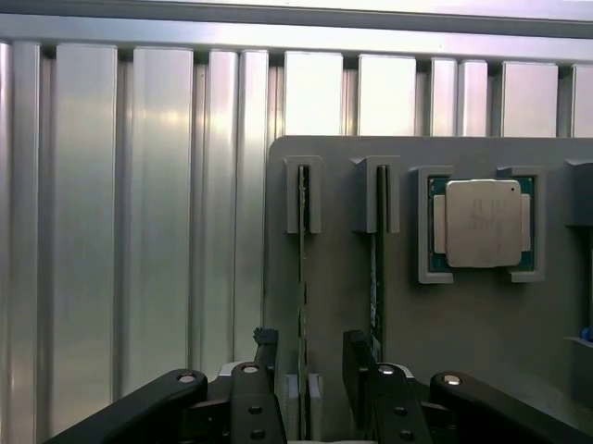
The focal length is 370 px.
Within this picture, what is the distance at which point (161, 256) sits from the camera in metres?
0.19

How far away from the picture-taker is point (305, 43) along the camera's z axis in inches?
7.62

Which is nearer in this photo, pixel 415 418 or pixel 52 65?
pixel 415 418

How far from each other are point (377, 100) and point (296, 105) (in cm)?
4.4

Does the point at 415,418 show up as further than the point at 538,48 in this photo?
No

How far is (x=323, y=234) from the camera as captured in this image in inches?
7.37

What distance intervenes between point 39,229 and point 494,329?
245mm

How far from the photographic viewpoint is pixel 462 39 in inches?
7.75

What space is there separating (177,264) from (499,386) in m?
0.18

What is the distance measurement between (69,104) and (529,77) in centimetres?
24.7

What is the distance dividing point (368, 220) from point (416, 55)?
0.331 ft

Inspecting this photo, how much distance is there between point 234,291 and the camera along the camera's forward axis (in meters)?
0.19

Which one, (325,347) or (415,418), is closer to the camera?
(415,418)

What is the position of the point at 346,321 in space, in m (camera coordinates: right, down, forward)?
(0.026, 0.049, 0.188)

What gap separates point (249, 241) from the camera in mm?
194

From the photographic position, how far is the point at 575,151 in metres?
0.19

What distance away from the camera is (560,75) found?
7.94 inches

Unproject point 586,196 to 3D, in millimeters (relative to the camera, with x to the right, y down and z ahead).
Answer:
(148, -15, 183)

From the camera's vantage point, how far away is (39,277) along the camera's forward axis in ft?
0.62

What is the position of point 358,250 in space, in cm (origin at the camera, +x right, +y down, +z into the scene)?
(3.2, 1.2, 18.8)

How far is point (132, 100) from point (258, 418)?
17.4 cm
